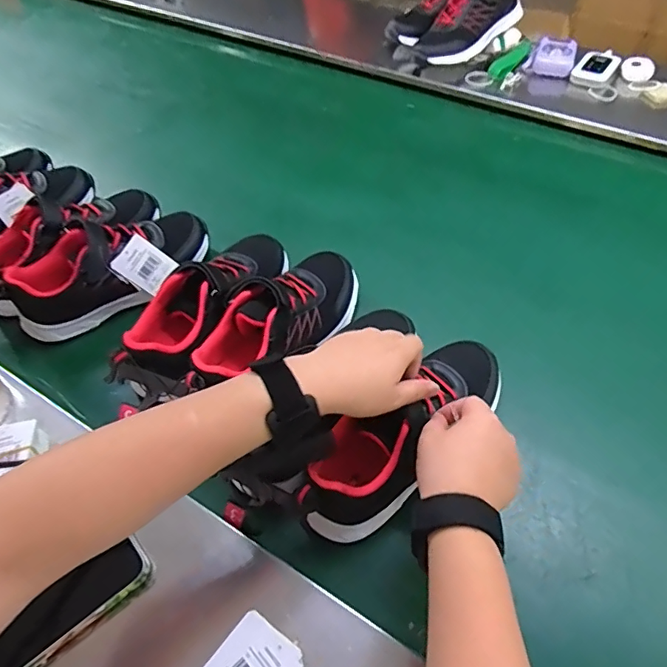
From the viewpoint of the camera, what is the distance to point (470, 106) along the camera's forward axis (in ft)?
2.832

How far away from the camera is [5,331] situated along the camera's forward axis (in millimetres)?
634

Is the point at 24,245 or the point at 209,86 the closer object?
the point at 24,245

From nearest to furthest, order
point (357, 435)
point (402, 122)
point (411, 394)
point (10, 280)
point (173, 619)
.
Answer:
1. point (411, 394)
2. point (357, 435)
3. point (173, 619)
4. point (10, 280)
5. point (402, 122)

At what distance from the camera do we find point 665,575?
15.80 inches

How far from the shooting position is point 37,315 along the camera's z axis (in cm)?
58.4

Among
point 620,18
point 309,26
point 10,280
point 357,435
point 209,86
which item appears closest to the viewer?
point 357,435

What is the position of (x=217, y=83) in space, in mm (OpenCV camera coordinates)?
(-216, -467, 999)

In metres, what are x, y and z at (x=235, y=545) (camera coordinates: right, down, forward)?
(-0.103, 0.227, 0.535)

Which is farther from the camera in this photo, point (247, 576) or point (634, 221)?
point (634, 221)

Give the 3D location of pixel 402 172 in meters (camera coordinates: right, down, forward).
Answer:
(0.109, -0.248, 0.800)

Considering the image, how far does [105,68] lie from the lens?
1.022 m

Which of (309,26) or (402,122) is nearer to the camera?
(402,122)

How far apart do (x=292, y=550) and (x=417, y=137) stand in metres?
0.659

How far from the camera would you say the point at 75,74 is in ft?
3.270

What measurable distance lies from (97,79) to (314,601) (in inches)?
37.85

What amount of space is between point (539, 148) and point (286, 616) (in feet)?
2.444

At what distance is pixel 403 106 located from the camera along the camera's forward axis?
2.858 ft

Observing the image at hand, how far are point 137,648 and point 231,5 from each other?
1.442 m

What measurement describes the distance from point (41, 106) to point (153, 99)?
0.188 meters

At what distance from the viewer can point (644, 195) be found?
738 millimetres

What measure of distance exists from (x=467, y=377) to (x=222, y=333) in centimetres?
25.1

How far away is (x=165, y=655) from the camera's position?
1.601 ft
